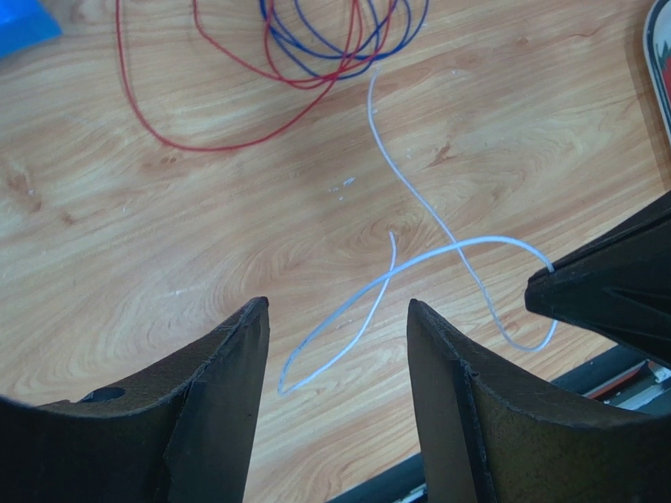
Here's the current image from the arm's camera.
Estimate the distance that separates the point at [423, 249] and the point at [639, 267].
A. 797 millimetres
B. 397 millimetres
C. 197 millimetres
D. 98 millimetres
C

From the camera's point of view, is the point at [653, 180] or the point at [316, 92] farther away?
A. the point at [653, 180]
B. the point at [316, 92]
A

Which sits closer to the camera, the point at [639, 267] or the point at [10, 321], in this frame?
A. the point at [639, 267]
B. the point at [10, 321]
A

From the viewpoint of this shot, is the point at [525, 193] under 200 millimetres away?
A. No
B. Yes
A

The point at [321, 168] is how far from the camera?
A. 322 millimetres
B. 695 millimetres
A

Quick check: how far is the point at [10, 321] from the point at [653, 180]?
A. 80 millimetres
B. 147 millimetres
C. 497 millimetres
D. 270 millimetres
C

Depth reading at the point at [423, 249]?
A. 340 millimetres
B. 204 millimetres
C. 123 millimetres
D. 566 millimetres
A

